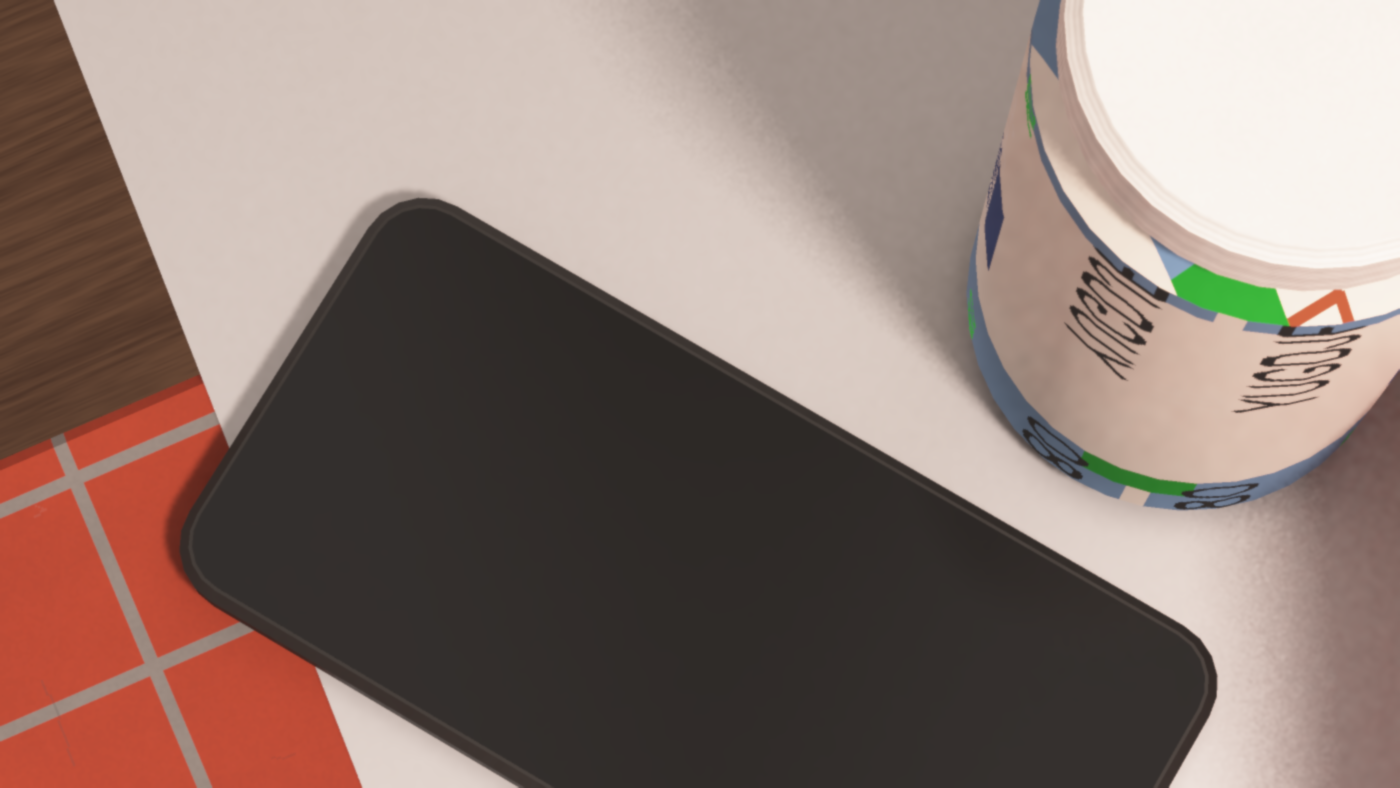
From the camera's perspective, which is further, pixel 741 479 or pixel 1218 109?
pixel 741 479

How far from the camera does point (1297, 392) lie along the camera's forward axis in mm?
523

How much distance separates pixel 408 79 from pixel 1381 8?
189 millimetres

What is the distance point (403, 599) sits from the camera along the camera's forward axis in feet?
1.946

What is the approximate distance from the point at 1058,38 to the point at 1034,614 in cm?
13.2

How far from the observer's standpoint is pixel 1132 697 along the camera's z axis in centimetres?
59.0

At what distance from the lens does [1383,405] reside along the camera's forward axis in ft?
1.995

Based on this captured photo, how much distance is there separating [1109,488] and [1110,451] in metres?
0.021

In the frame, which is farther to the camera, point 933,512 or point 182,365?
point 182,365

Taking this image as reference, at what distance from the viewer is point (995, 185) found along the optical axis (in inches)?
21.61

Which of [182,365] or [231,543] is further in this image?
[182,365]

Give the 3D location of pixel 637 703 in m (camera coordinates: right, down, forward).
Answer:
(-0.009, 0.044, 0.590)

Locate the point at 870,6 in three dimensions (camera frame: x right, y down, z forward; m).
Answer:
(0.026, -0.058, 0.621)

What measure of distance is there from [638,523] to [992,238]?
0.073 metres

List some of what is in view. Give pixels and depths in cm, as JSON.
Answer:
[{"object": "phone", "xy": [652, 556], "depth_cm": 59.5}]

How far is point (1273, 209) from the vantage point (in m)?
0.469

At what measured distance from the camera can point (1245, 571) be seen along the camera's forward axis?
0.603m

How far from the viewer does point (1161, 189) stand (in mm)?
470
